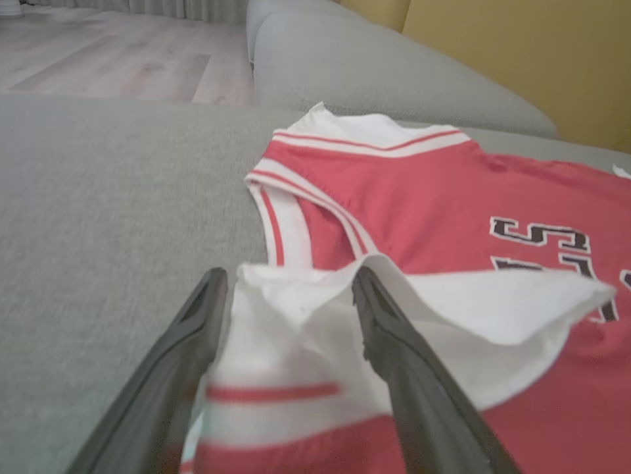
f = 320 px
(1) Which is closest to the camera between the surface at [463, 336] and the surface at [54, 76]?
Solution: The surface at [463, 336].
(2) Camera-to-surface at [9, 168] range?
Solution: Looks like 0.181 m.
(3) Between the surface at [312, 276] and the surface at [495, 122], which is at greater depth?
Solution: The surface at [495, 122] is the more distant one.
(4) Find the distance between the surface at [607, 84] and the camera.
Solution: That's 0.621 m.
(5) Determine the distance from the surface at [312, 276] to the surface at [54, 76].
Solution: Close to 1.835 m.
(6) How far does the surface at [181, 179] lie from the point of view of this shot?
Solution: Its depth is about 0.196 m.
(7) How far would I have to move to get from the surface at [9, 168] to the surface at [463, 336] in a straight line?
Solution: Roughly 0.263 m in a straight line.
